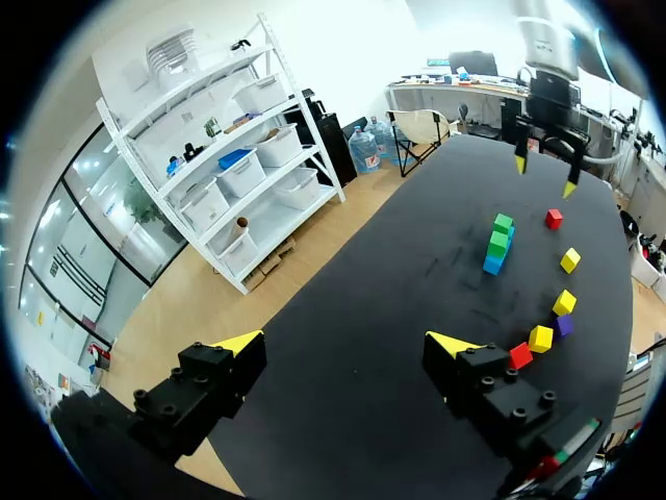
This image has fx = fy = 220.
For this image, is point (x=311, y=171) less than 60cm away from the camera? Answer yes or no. no
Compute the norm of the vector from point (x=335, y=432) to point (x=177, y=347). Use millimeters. Around 1851mm.
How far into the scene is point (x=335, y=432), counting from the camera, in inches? It's 9.2in away.
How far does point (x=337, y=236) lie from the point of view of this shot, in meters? The depth is 1.600m.
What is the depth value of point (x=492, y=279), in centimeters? Point (x=492, y=279) sits about 30.7cm away.
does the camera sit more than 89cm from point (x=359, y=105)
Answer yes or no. yes
